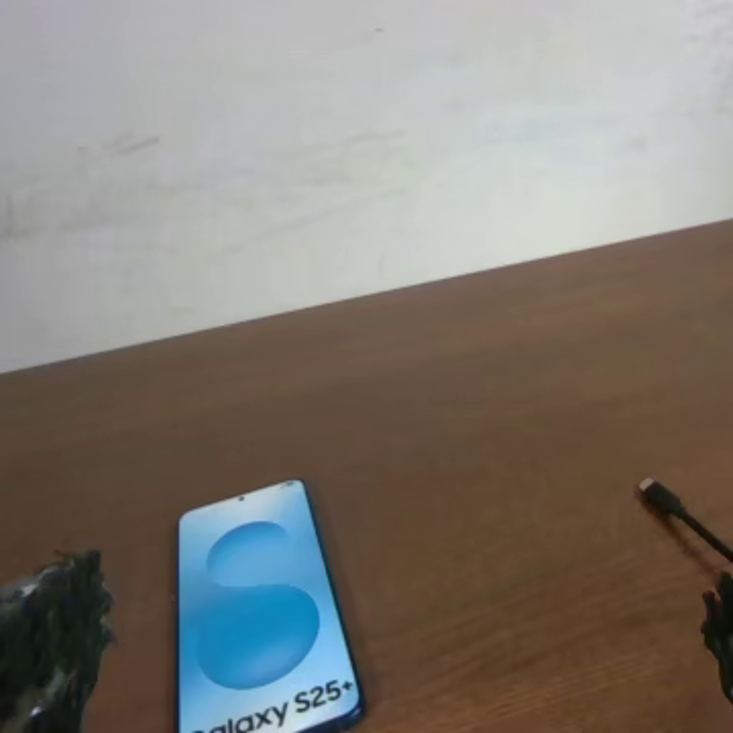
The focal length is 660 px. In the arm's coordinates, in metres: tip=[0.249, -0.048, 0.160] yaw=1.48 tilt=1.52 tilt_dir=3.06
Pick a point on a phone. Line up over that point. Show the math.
Phone: pixel (267, 670)
Where the gripper would land: below the image
Offset right in the image ≈ -0.088 m
Offset up in the image ≈ 0.118 m
Image right, in the arm's axes = (cos(yaw), sin(yaw)) = (cos(1.48), sin(1.48)) = (0.091, 0.996)
Image up, in the arm's axes = (-sin(yaw), cos(yaw)) = (-0.996, 0.091)
Move = offset right × image right + offset up × image up = -0.088 × (0.091, 0.996) + 0.118 × (-0.996, 0.091) = (-0.126, -0.077) m
Goal = tip + move = (0.249, -0.048) + (-0.126, -0.077) = (0.123, -0.125) m
Distance to move = √((-0.126)² + (-0.077)²) = 0.148 m
Lined up to begin with (within 0.02 m)? 0.148 ≥ 0.02, so no
